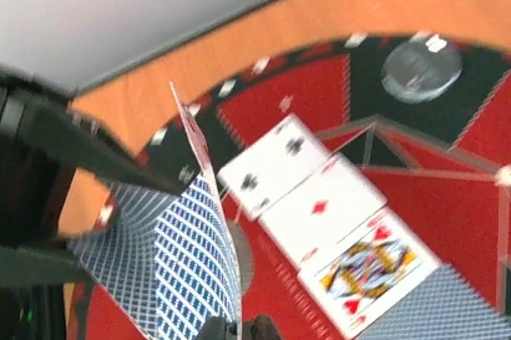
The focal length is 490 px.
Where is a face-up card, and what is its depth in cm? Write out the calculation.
Location: (380, 262)
Endpoints: (323, 307), (414, 234)
Size in the image = sqrt((414 - 323)^2 + (307 - 234)^2) = 117 px
Actual size ≈ 8.7 cm
Distance = focal length * actual size / size in the image = 490 * 8.7 / 117 = 36.4 cm
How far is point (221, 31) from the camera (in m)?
0.539
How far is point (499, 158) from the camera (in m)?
0.369
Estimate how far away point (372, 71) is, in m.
0.445
